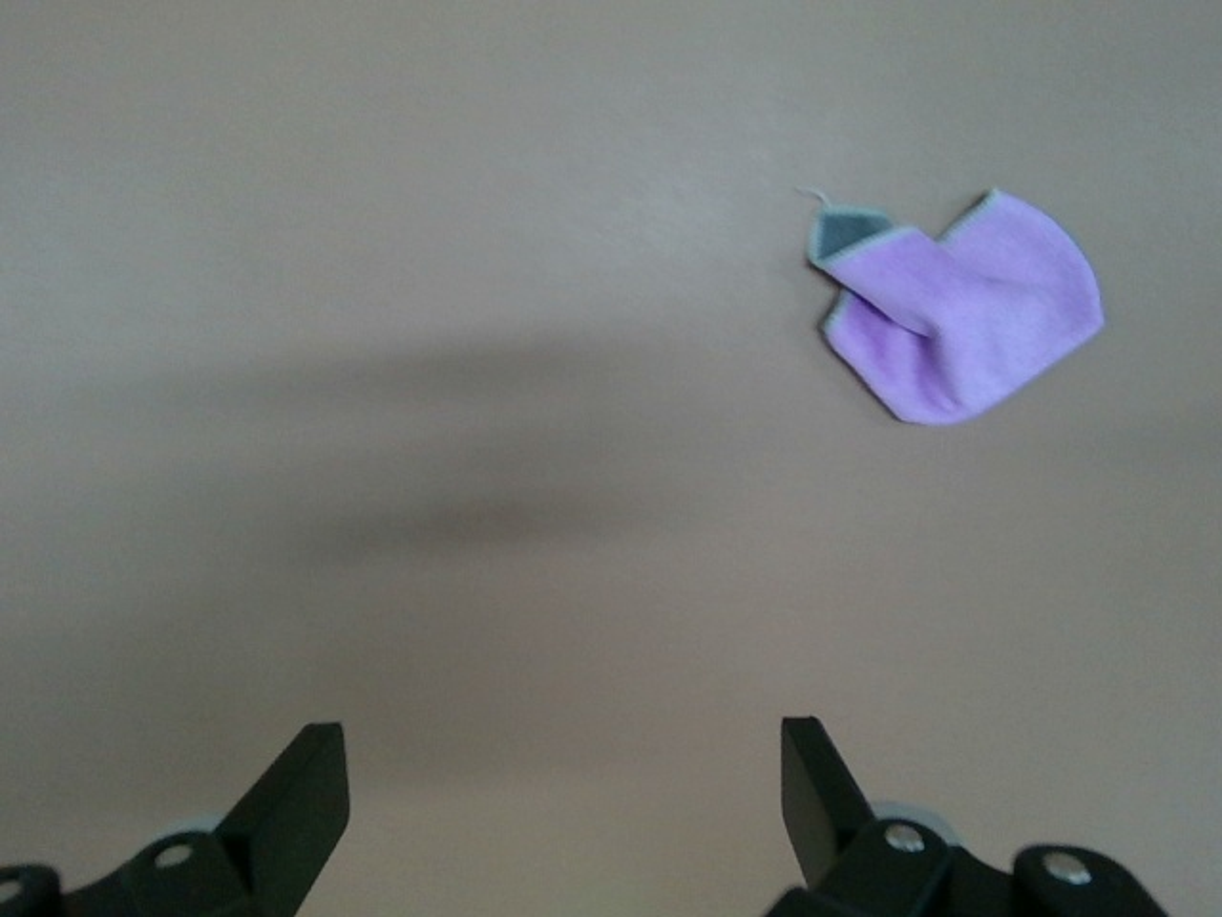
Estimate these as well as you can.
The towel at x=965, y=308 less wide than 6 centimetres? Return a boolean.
False
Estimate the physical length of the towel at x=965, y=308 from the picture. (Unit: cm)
Around 18 centimetres.
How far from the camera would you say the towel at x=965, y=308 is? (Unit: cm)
Around 45 centimetres.
